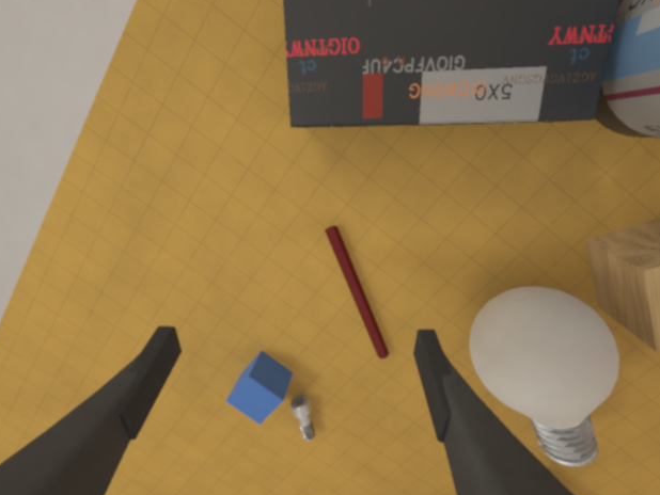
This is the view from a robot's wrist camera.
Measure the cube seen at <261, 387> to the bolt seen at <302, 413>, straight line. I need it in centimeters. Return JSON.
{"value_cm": 3.6}
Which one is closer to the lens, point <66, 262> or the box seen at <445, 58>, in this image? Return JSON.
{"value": "box seen at <445, 58>"}
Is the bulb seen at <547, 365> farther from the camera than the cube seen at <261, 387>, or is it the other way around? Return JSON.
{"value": "cube"}
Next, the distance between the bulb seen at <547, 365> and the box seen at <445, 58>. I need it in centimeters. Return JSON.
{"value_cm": 12.0}
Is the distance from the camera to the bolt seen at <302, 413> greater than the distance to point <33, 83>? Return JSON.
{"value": false}
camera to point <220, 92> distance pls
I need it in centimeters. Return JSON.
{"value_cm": 16.3}
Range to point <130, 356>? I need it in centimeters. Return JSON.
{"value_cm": 22.2}
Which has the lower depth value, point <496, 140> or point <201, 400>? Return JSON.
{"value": "point <496, 140>"}
